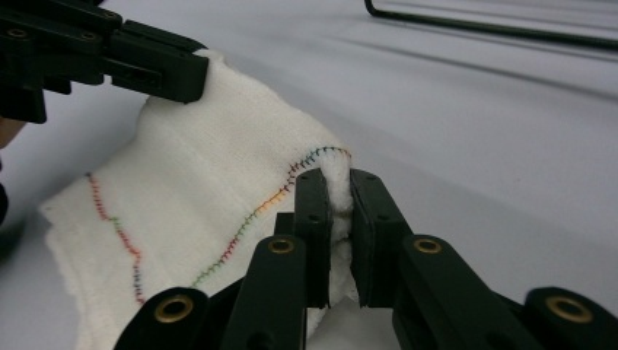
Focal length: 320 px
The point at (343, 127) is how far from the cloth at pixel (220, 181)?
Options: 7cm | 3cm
7cm
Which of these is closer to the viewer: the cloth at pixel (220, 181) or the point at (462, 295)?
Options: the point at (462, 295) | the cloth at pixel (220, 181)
the point at (462, 295)
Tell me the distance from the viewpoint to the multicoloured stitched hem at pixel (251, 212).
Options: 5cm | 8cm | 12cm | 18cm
12cm
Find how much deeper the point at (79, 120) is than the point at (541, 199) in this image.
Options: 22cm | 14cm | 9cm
14cm
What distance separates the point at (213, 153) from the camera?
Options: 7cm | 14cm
14cm
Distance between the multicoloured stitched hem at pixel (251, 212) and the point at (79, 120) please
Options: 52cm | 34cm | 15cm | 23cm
23cm
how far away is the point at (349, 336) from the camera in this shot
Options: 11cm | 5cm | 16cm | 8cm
11cm
